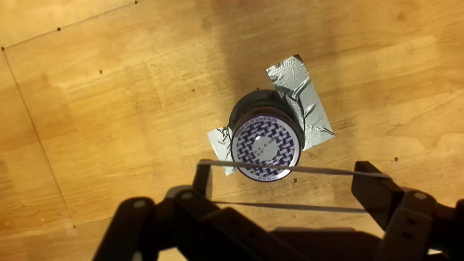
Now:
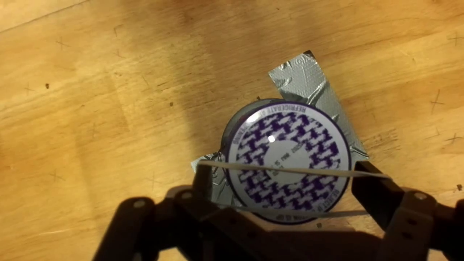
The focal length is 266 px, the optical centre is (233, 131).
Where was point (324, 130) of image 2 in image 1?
[287, 132]
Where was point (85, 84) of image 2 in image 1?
[128, 72]
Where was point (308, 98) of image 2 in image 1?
[294, 91]
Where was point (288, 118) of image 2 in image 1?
[267, 124]
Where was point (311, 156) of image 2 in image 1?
[278, 146]
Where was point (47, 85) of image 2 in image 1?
[100, 71]
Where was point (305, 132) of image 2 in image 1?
[276, 132]
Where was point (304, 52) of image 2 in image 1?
[294, 55]
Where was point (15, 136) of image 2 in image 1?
[80, 108]
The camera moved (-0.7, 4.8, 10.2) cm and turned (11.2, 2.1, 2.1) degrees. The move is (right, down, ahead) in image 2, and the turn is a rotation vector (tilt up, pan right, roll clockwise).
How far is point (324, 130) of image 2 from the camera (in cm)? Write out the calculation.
Same point in image 1: (287, 132)
Lens distortion: small
Without the rotation = (287, 132) rotated by (-11.2, -2.1, -2.1) degrees = (279, 183)
Shift in y = 183 - 130 = 53 px
Pixels from centre = 183 - 131 = 52 px
Depth = (focal length * move down - pixels from centre * move ahead) / shift = (266 * 4.8 - 52 * 10.2) / 53 = (1276.8 - 530.4) / 53 = 746.4 / 53 = 14.1 cm
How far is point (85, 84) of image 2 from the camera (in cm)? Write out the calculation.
Same point in image 1: (128, 72)
Lens distortion: small
Without the rotation = (128, 72) rotated by (-11.2, -2.1, -2.1) degrees = (118, 128)
Shift in y = 128 - 84 = 44 px
Pixels from centre = 128 - 131 = -3 px
Depth = (focal length * move down - pixels from centre * move ahead) / shift = (266 * 4.8 - (-3) * 10.2) / 44 = (1276.8 - (-30.6)) / 44 = 1307.4 / 44 = 29.7 cm
